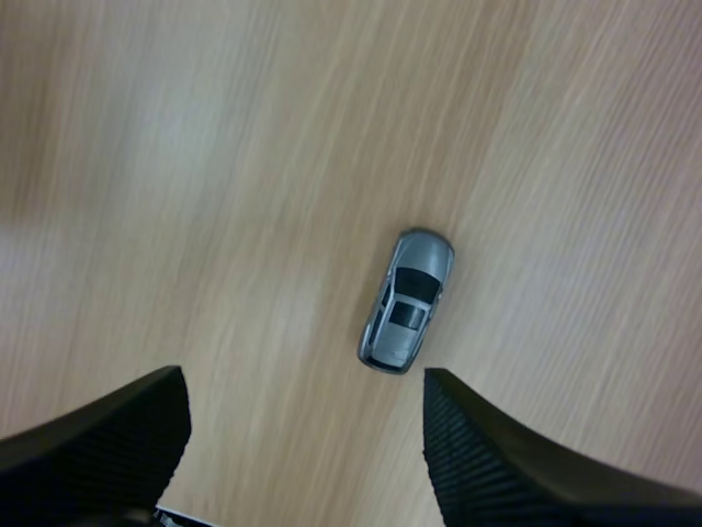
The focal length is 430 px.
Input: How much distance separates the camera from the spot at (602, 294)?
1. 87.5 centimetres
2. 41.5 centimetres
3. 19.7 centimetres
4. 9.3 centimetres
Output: 3. 19.7 centimetres
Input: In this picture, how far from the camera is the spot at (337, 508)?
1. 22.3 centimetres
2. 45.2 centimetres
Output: 1. 22.3 centimetres
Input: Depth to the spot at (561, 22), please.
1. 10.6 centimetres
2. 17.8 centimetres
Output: 2. 17.8 centimetres
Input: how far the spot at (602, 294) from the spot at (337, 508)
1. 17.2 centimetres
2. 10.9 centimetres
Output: 1. 17.2 centimetres
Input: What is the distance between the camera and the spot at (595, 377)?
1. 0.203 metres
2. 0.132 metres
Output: 1. 0.203 metres
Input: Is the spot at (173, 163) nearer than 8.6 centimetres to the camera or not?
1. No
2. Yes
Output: 1. No
